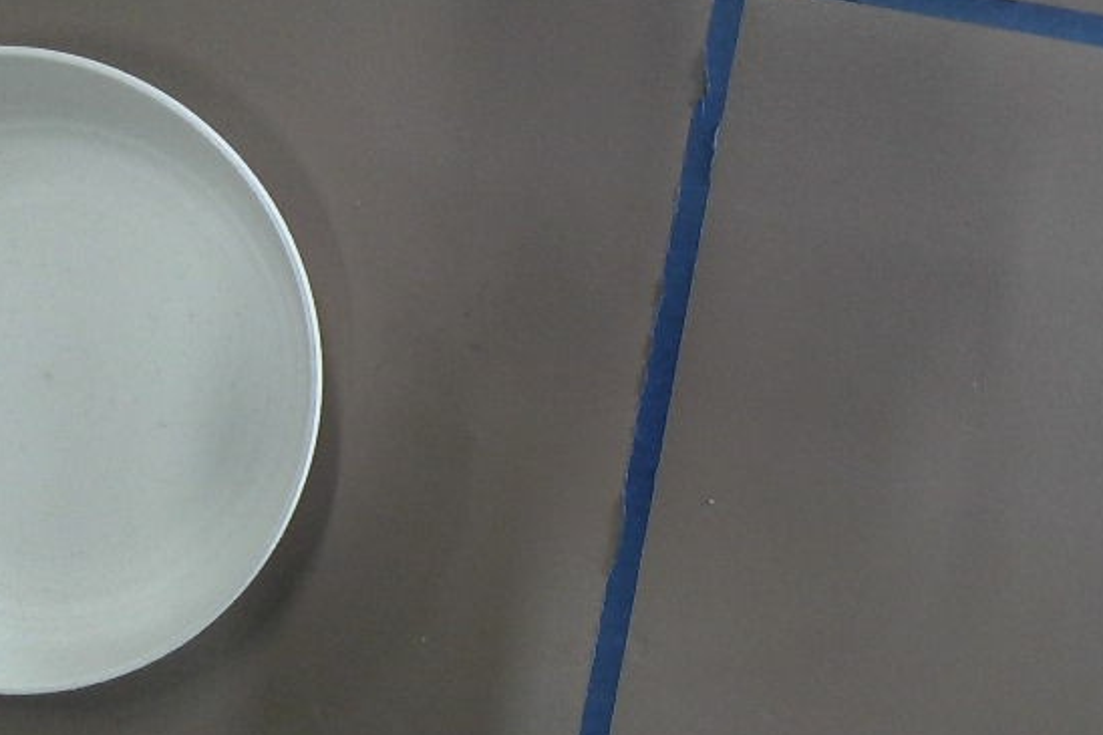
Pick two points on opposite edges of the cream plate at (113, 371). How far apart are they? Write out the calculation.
True size ≈ 18.4 cm
Edges: (156, 89), (156, 659)
Apparent size = 659 − 89 = 570 px
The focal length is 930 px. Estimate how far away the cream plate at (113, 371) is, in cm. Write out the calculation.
Depth = focal length × true size / apparent size = 930 × 18.4 / 570 = 30.0 cm
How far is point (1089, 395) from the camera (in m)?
0.314
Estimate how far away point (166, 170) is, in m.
0.307
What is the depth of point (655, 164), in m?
0.311
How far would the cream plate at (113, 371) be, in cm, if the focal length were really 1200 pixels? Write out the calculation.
Depth = focal length × true size / apparent size = 1200 × 18.4 / 570 = 38.7 cm
